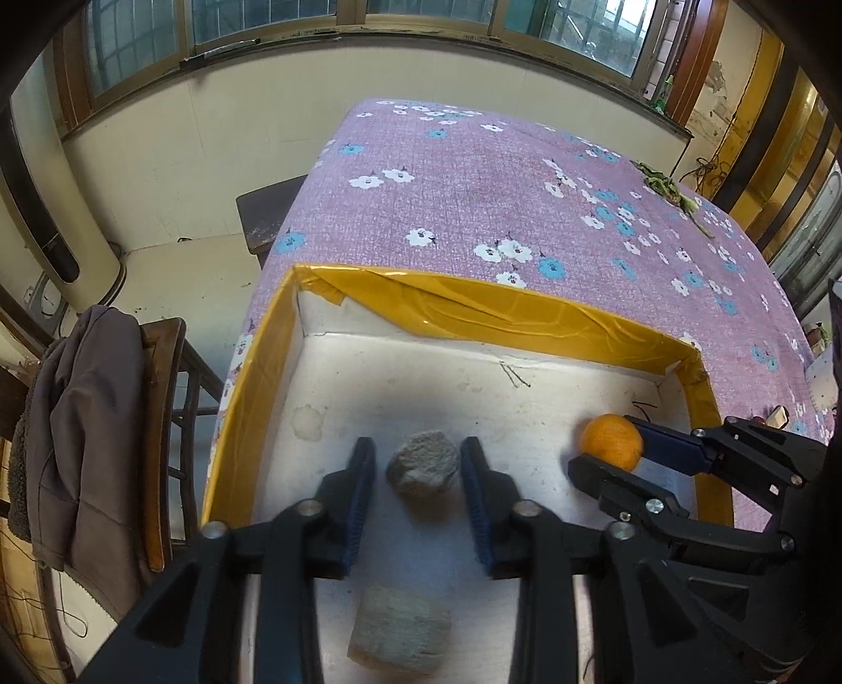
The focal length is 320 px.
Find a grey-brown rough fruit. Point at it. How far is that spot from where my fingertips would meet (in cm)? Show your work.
Where the fingertips would meet: at (415, 446), depth ≈ 13.1 cm
Grey-brown rough fruit: at (422, 467), depth ≈ 11.0 cm
Ahead = object depth − fingertip depth = 11.0 − 13.1 = -2.1 cm
Right of the fingertips ≈ 0.3 cm
Down from the fingertips ≈ 0.2 cm
Distance = √(ahead² + right² + down²) = √((-2.1)² + 0.3² + 0.2²) = 2.1 cm
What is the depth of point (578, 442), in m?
0.144
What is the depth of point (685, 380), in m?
0.147
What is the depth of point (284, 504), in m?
0.111
